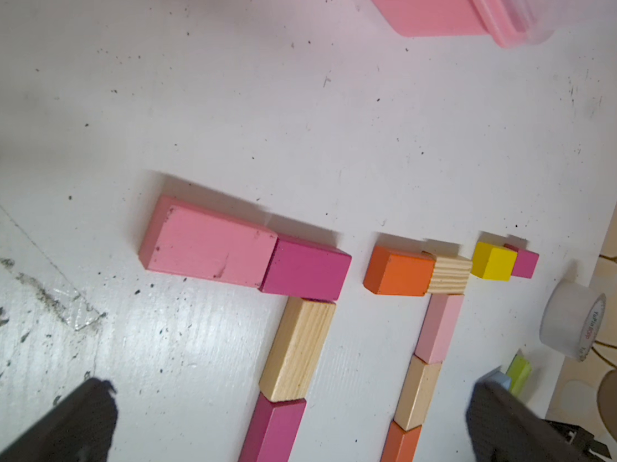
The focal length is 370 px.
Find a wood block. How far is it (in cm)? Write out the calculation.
Position in the image: (301, 333)
Edge pixels: (278, 401), (313, 301)
Span in pixels = √((313 − 278)² + (401 − 301)²) = 106 px
Real span ≈ 6.0 cm
Depth = focal length × real span ÷ span in pixels = 370 × 6.0 ÷ 106 = 20.9 cm
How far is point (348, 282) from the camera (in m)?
0.256
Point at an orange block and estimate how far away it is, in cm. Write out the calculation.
Position in the image: (397, 271)
Edge pixels: (396, 295), (402, 251)
Span in pixels = √((402 − 396)² + (295 − 251)²) = 44 px
Real span ≈ 3.1 cm
Depth = focal length × real span ÷ span in pixels = 370 × 3.1 ÷ 44 = 26.1 cm
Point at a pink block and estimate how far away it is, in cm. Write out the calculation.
Position in the image: (198, 243)
Edge pixels: (148, 229), (266, 267)
Span in pixels = √((266 − 148)² + (267 − 229)²) = 124 px
Real span ≈ 6.1 cm
Depth = focal length × real span ÷ span in pixels = 370 × 6.1 ÷ 124 = 18.2 cm
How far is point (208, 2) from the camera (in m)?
0.160
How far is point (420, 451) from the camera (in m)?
0.382
